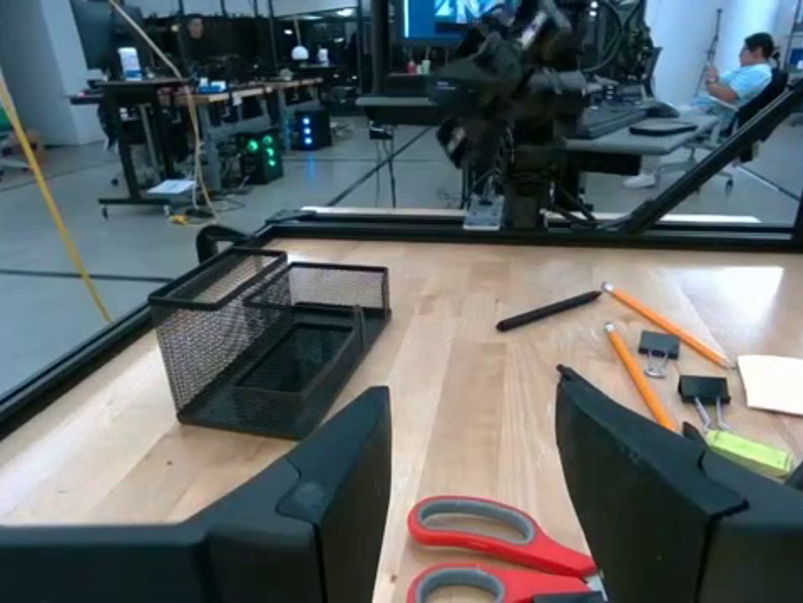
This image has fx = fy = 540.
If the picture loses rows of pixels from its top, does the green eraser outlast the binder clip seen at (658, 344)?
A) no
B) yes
B) yes

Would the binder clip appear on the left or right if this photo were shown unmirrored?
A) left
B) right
B) right

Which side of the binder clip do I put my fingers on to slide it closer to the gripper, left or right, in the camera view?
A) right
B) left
A) right

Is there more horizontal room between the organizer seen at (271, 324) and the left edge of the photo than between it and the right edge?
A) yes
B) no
B) no

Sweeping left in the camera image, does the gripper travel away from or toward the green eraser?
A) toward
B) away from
B) away from

